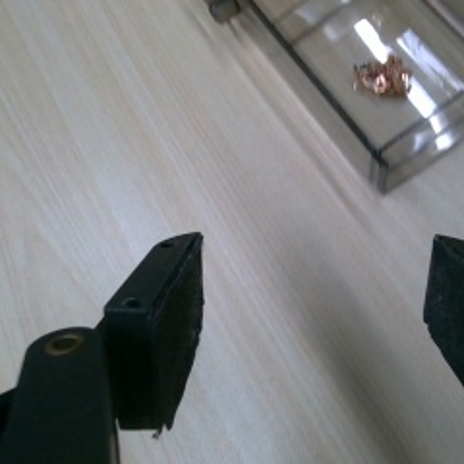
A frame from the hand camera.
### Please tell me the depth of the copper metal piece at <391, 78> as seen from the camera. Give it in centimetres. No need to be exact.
17cm

